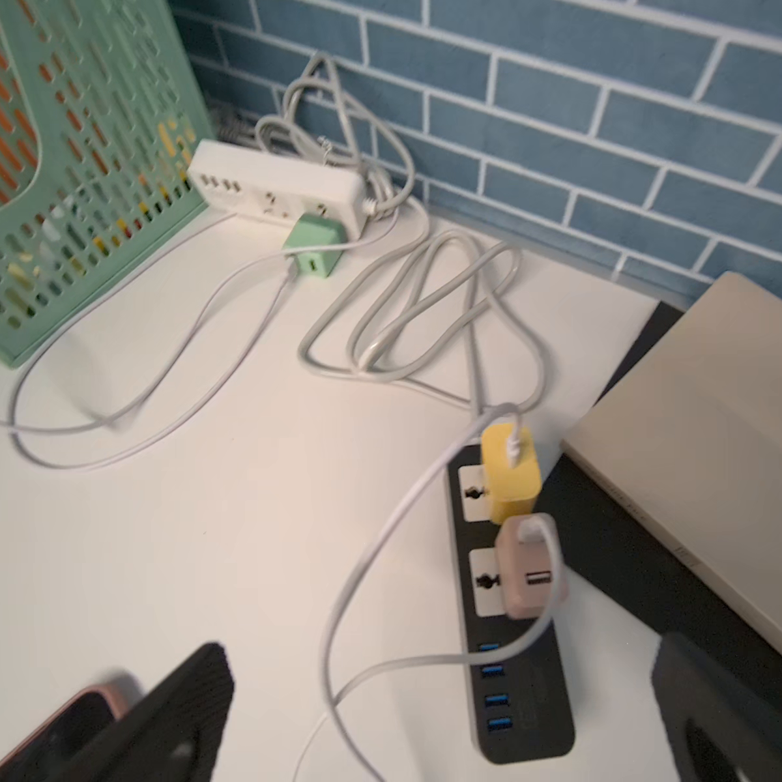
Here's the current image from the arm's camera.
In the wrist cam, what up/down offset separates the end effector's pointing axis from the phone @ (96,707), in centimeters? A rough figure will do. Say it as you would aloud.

Down fifteen centimetres.

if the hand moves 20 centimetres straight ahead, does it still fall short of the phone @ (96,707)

Nope.

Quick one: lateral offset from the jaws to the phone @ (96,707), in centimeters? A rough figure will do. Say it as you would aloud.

Left eighteen centimetres.

